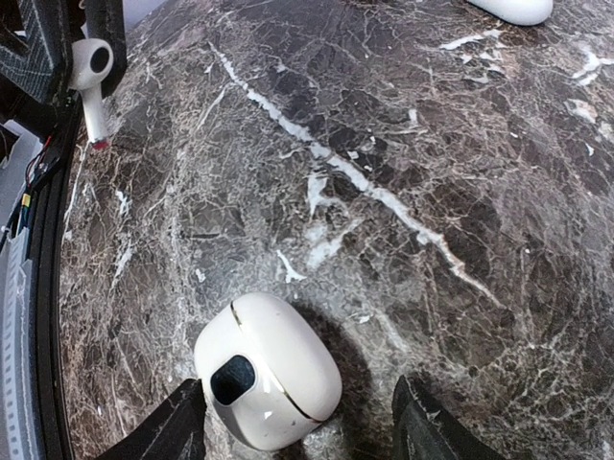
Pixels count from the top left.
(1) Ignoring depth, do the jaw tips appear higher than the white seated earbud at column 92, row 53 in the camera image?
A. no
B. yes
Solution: A. no
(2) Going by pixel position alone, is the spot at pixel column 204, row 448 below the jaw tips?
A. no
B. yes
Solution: B. yes
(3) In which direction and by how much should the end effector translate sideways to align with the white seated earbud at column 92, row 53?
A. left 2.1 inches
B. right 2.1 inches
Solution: A. left 2.1 inches
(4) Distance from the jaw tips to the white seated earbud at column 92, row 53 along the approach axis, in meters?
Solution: 0.015 meters
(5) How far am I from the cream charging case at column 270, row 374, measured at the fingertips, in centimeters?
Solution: 1.2 centimeters
